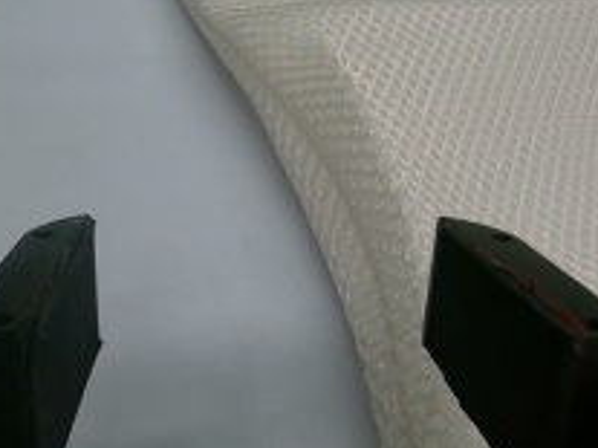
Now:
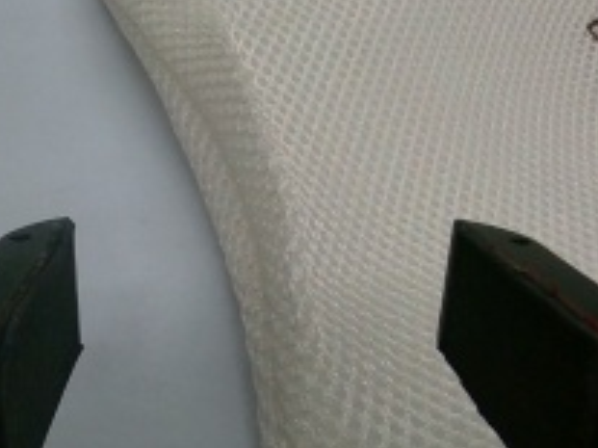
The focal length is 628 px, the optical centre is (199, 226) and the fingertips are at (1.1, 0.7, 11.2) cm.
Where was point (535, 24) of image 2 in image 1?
out of view
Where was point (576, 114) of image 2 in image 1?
out of view
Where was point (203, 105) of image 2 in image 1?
[311, 127]
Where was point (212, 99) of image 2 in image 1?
[322, 120]
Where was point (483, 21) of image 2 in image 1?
[595, 52]
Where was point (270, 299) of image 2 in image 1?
[394, 327]
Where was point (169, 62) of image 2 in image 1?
[272, 84]
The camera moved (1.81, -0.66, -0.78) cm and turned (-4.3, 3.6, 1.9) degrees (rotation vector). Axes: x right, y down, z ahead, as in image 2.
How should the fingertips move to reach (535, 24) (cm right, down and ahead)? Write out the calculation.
Match in image 1: out of view, so can't triangulate
Estimated depth ~ 23.3 cm
Right of the camera ~ 12.6 cm
Down from the camera ~ -7.6 cm
Offset = (right, down, depth) - fingertips = (12.6, -7.6, 23.3) - (1.1, 0.7, 11.2) = (11.5, -8.3, 12.1) cm
Between the fingers? no
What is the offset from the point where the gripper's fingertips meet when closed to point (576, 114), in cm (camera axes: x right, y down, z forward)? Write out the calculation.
Match in image 1: out of view, so can't triangulate
Estimated depth ~ 21.7 cm
Right of the camera ~ 13.2 cm
Down from the camera ~ -3.9 cm
Offset = (right, down, depth) - fingertips = (13.2, -3.9, 21.7) - (1.1, 0.7, 11.2) = (12.1, -4.6, 10.5) cm
Between the fingers? no
